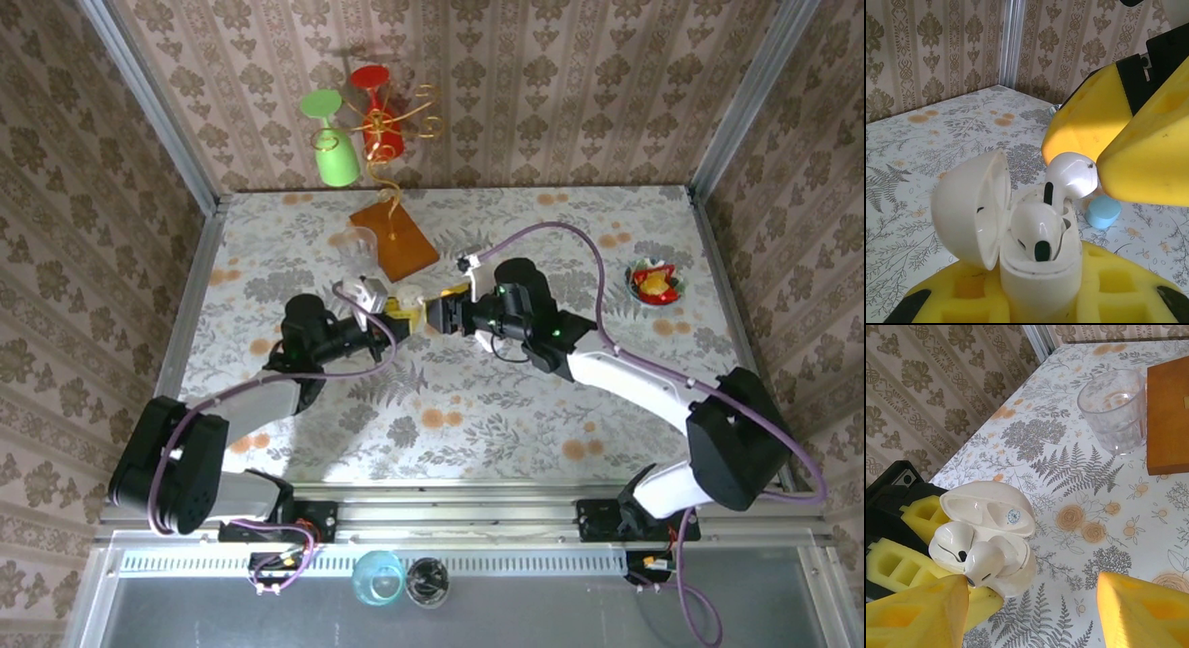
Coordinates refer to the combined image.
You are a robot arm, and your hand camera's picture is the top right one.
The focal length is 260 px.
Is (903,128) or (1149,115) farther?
(903,128)

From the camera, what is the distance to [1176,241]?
370 millimetres

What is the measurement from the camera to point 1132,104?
0.457ft

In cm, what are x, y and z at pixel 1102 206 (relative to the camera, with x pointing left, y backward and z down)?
(-10.9, -37.6, 6.5)

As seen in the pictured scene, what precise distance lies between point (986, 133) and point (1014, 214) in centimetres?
50.5

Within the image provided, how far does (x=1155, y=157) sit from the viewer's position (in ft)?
0.230

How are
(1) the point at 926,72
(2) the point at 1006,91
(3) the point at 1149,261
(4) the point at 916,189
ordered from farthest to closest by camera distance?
(2) the point at 1006,91
(1) the point at 926,72
(4) the point at 916,189
(3) the point at 1149,261

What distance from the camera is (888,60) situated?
20.57 inches

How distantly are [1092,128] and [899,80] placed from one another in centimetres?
54.6

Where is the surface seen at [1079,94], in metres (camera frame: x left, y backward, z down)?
(-0.028, -0.141, -0.036)

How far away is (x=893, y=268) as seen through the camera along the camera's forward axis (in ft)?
0.921

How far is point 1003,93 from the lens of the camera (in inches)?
30.61

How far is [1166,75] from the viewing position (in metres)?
0.133

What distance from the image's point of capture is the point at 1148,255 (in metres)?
0.343

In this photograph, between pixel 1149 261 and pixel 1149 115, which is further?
pixel 1149 261

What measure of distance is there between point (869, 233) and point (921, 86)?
0.400 metres

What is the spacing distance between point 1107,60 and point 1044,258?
2.388ft

